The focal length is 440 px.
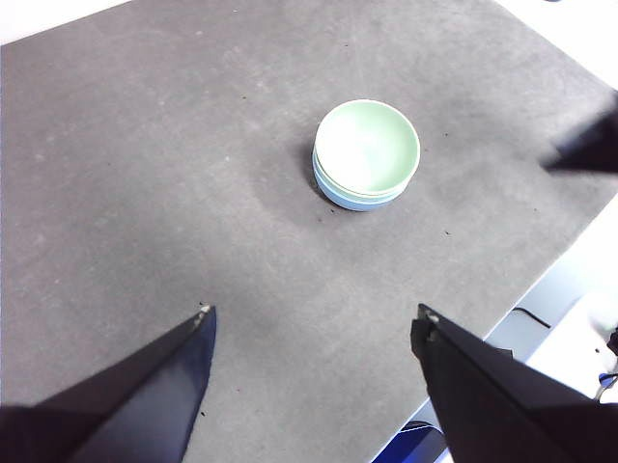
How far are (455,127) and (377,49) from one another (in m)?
0.219

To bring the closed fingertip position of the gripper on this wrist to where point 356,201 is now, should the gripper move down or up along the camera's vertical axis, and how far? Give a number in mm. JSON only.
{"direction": "up", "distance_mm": 69}

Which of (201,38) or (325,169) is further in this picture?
(201,38)

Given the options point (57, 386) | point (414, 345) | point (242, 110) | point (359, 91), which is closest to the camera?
point (414, 345)

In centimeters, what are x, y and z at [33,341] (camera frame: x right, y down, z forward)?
(-31.1, 12.1, 48.4)

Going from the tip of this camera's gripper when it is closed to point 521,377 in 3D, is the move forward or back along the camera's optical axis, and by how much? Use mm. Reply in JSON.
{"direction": "back", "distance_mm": 45}

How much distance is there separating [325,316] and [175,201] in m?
0.257

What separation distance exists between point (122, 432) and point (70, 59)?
772 mm

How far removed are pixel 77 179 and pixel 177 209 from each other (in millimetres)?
139

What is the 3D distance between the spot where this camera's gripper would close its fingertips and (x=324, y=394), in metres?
0.400

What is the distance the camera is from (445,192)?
67.5 cm

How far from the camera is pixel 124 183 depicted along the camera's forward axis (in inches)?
23.54

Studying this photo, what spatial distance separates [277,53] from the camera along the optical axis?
77.6 cm

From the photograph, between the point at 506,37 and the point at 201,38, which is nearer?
the point at 201,38

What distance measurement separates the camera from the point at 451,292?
0.589 meters

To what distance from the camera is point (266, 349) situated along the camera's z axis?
0.516m

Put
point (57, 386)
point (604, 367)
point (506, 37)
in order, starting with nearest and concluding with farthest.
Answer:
point (57, 386)
point (604, 367)
point (506, 37)

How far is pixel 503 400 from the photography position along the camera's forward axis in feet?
0.273

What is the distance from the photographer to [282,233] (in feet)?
1.952

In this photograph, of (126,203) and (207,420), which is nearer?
(207,420)

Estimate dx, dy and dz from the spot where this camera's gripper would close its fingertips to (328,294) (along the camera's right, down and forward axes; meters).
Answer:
(0.016, 0.054, 0.429)

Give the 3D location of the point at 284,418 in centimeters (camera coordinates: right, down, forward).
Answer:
(-3.5, 20.4, 48.2)

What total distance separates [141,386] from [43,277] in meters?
0.521

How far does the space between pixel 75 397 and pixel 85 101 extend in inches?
27.07

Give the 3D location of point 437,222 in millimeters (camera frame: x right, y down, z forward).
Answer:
(179, -14, 644)

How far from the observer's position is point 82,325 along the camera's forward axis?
0.500 meters

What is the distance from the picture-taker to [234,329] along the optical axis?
52.2cm
